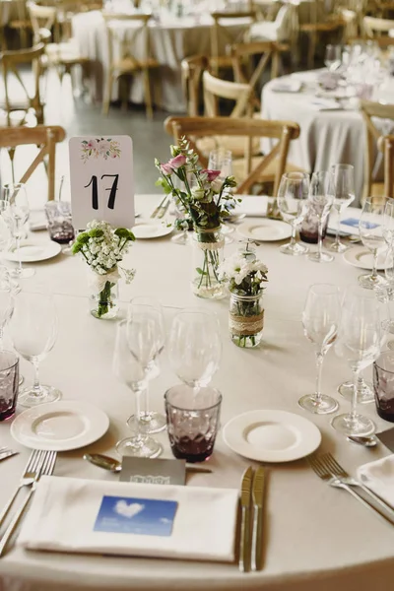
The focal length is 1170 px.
depth of the silver spoon at x=118, y=465
Answer: Around 1.64 meters
From the camera's point of view, which is nearer: point x=315, y=304 or the butter knife at x=257, y=520?
Answer: The butter knife at x=257, y=520
Need the closer of the silver knife at x=245, y=520 and point x=248, y=333 to the camera.
Answer: The silver knife at x=245, y=520
closer one? point x=322, y=381 / the folded white napkin at x=121, y=503
Answer: The folded white napkin at x=121, y=503
depth from camera for the wine glass at x=357, y=352
Answer: Around 1.74 meters
what is distance of the empty glass goblet at x=137, y=387 to the camera
Answer: Around 1.67 meters
Compute the depth of point x=165, y=445 in camera coordinates.
Answer: Around 1.70 meters
